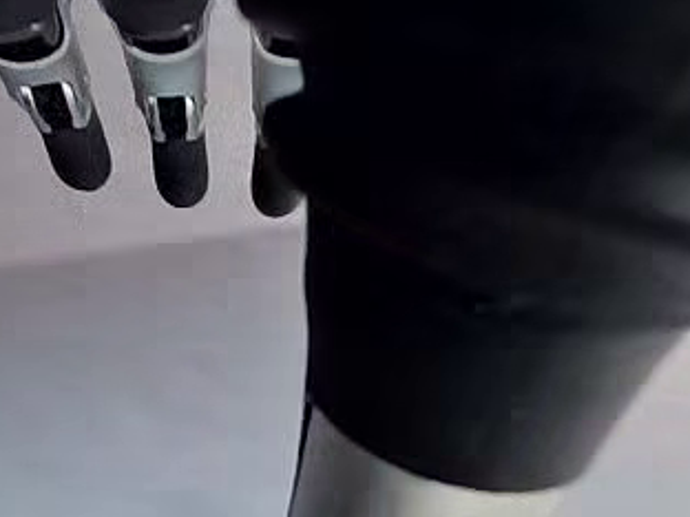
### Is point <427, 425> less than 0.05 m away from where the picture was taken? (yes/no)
no

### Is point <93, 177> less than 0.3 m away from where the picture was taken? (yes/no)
yes

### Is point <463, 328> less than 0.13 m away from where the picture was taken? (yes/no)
yes

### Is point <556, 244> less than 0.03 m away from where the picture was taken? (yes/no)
no

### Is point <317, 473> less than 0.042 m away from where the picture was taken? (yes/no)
no

